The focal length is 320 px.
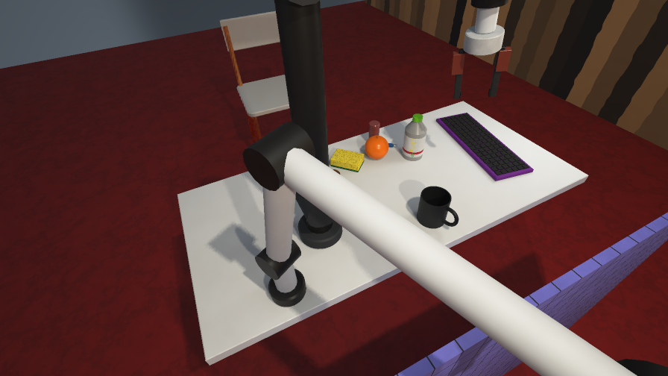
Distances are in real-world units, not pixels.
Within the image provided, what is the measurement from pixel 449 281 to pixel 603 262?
0.514 metres

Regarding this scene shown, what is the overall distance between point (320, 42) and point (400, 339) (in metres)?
1.215

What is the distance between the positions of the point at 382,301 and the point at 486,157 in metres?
0.790

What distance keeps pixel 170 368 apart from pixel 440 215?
1.229 m

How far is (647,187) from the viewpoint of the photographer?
185.4 cm

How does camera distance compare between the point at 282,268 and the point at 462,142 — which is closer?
the point at 282,268

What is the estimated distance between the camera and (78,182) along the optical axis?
7.052ft

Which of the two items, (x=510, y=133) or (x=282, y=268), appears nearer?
(x=282, y=268)

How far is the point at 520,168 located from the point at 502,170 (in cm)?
5.7

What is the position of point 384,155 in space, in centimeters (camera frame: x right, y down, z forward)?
(16.4, -10.6, 102.8)

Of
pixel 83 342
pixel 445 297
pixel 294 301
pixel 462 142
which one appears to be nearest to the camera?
pixel 445 297

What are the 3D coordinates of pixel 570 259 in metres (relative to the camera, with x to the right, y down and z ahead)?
(1.151, 0.350, 1.533)

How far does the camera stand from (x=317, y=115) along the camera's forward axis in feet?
1.870

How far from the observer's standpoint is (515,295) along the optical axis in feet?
0.943

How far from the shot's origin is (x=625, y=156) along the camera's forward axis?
206.5 centimetres

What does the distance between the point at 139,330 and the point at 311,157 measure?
1.468 meters

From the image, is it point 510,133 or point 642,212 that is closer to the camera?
point 510,133

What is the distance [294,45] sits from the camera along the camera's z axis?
0.483m

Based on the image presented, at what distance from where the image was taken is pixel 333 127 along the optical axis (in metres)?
2.481

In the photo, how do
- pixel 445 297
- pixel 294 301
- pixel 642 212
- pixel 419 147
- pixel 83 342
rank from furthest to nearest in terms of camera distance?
pixel 642 212, pixel 83 342, pixel 419 147, pixel 294 301, pixel 445 297

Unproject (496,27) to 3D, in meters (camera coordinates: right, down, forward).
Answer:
(0.340, -0.337, 0.662)

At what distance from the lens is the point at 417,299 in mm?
1427

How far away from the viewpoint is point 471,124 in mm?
1146
